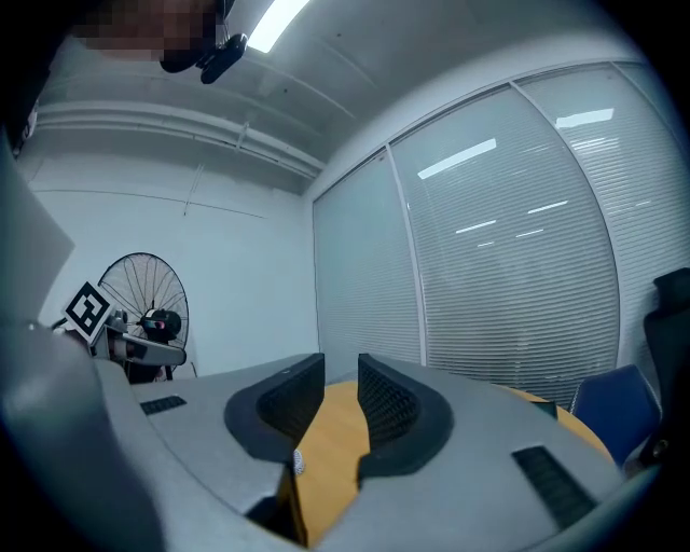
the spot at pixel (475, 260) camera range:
73.2cm
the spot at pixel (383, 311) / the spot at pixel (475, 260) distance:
68.0cm
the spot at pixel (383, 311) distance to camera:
114.1cm
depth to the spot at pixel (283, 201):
204.2cm
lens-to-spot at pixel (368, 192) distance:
133.7cm
